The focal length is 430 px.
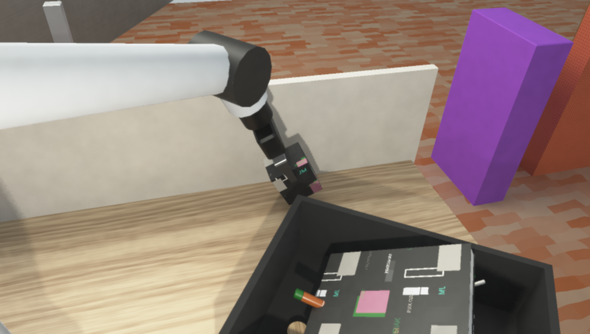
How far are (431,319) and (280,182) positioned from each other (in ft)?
1.23

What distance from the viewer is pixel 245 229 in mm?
835

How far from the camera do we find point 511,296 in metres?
0.68

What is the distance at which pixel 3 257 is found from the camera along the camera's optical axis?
2.506 ft

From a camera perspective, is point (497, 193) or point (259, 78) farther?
point (497, 193)

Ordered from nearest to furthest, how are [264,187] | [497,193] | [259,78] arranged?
[259,78], [264,187], [497,193]

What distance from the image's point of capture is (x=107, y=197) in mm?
863

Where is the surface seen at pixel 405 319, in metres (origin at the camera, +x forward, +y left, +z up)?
(0.536, -0.138, -0.190)

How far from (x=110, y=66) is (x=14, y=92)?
0.10m

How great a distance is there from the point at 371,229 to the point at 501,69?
4.723ft

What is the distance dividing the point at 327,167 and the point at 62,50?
0.67 meters

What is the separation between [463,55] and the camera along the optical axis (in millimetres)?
2055

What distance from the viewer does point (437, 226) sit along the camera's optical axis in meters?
0.86

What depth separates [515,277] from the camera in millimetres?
658

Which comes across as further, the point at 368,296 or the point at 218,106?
the point at 218,106

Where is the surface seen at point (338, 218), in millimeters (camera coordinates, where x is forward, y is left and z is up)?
(720, -73, -85)

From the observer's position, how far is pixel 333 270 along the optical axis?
66.3 cm
